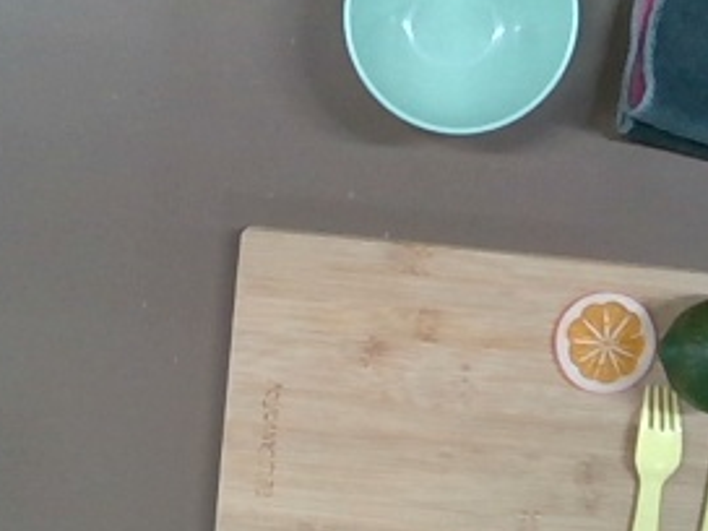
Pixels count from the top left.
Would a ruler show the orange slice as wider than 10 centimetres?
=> No
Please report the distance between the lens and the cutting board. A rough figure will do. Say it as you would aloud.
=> Fifty-nine centimetres
